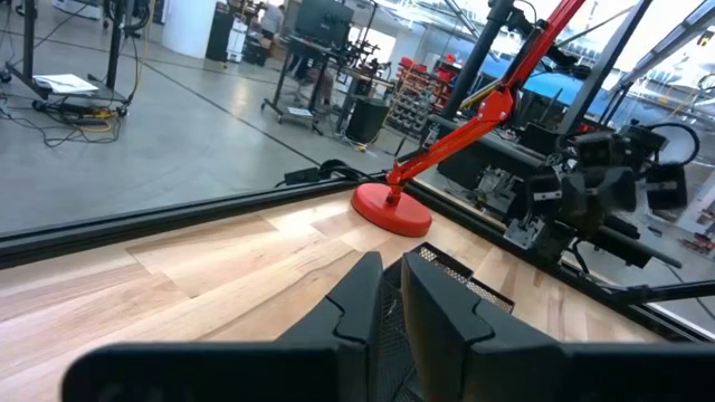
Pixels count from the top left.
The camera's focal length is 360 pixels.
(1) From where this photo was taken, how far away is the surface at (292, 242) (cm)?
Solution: 40.9 centimetres
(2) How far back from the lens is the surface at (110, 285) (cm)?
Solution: 27.5 centimetres
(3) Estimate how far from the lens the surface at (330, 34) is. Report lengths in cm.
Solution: 381.8 centimetres
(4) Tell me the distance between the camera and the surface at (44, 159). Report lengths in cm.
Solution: 201.6 centimetres
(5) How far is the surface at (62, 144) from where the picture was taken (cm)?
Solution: 221.5 centimetres
